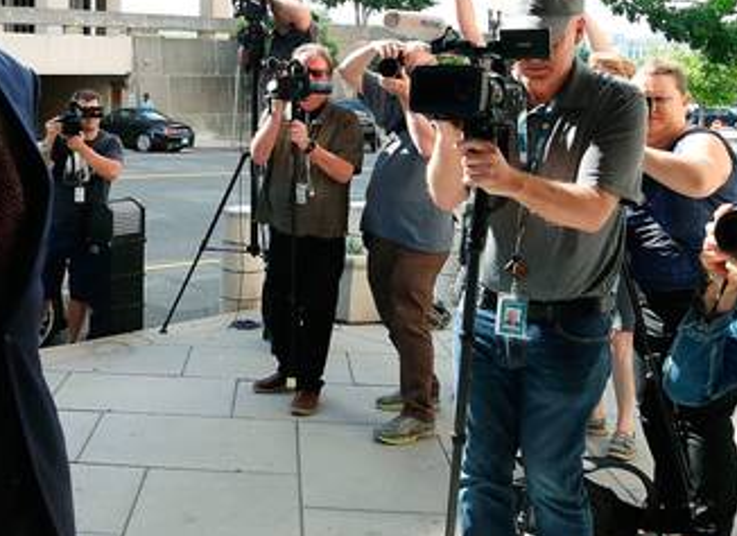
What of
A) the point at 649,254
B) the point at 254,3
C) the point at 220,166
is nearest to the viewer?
the point at 649,254

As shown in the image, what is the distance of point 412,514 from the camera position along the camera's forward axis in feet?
14.7

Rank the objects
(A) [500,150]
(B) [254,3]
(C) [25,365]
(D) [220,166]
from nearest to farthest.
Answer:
1. (C) [25,365]
2. (A) [500,150]
3. (B) [254,3]
4. (D) [220,166]

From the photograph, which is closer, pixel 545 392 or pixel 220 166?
pixel 545 392

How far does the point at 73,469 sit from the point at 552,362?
2.50 metres

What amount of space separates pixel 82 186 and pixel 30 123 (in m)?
5.17

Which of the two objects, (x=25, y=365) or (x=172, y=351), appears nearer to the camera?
(x=25, y=365)

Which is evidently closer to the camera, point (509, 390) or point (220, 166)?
point (509, 390)

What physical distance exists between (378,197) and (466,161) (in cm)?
276

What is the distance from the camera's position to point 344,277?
8.12 meters

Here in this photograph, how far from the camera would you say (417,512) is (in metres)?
4.50

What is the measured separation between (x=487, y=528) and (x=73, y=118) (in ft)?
14.0

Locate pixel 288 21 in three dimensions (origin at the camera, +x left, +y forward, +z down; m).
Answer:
(0.49, 6.27, -1.49)

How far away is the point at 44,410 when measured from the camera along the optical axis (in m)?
1.66

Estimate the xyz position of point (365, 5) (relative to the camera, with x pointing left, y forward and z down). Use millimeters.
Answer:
(251, 67375, -16987)

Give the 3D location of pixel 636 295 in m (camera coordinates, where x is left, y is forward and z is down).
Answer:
(-1.04, 4.18, 0.10)

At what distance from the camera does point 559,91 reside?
3243mm

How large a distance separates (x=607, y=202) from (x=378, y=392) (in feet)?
11.4

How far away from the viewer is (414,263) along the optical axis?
217 inches

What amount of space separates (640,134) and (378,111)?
104 inches

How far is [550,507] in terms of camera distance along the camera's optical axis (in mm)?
3308

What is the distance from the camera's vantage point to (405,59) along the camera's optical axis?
4.34 m

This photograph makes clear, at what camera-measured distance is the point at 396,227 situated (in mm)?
5497
